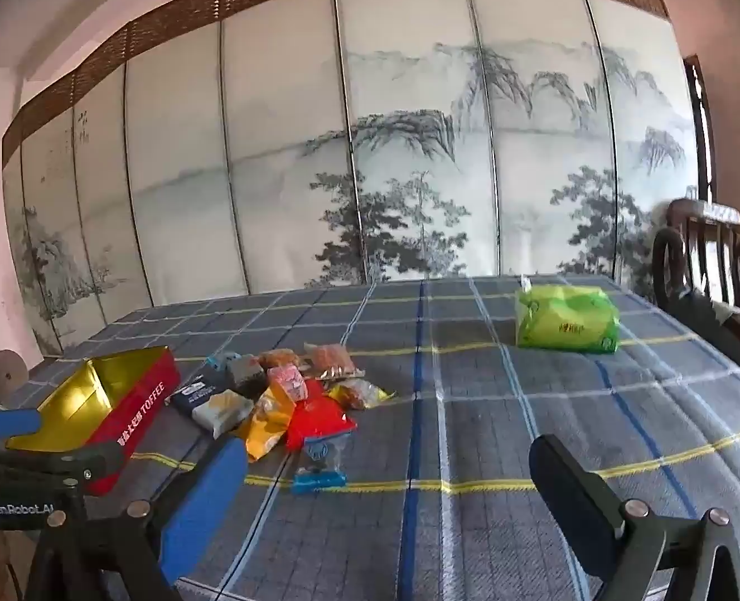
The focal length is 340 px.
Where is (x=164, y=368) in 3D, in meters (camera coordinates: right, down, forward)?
(-0.264, 0.080, 0.376)

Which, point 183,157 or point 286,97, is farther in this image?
point 183,157

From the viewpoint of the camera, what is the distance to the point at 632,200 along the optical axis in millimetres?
991

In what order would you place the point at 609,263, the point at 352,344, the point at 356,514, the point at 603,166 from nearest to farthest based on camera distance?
the point at 356,514 → the point at 352,344 → the point at 603,166 → the point at 609,263

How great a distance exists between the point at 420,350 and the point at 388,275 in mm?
809

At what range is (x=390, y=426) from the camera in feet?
0.913

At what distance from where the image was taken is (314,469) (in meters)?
0.225

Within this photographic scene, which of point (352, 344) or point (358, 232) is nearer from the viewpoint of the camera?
point (352, 344)

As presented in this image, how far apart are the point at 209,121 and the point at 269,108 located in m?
0.262

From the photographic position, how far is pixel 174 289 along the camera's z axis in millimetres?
1315

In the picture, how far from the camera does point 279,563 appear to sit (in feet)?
0.512

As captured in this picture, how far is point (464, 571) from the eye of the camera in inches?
5.47

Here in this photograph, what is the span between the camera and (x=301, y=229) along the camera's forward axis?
3.940 feet

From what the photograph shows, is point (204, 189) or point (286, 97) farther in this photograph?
point (204, 189)

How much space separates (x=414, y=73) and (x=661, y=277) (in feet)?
3.985

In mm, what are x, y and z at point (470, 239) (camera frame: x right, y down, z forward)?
(353, -222, 1171)

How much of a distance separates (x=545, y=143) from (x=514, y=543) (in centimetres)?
124.2

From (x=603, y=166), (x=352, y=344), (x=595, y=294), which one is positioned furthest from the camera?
(x=603, y=166)

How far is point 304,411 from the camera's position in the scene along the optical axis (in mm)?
294

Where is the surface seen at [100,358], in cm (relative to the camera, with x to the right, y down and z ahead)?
(-41.6, 7.6, 40.1)

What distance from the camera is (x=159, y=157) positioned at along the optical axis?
113.8 centimetres

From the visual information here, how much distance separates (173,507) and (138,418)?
12.49 inches

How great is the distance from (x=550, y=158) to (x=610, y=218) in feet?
1.078
